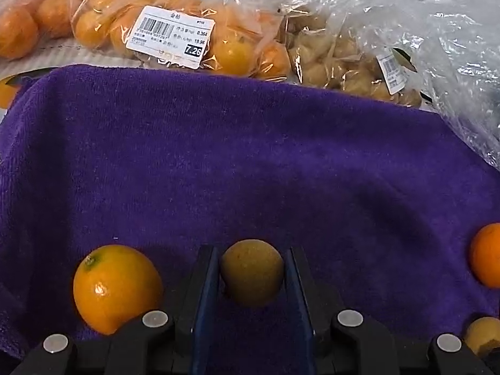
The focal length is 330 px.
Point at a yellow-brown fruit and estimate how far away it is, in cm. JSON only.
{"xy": [252, 272], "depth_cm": 11.5}
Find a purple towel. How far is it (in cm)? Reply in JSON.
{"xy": [256, 149], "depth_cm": 18.8}
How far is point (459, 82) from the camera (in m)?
0.230
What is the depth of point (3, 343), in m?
0.073
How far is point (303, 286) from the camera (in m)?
0.094
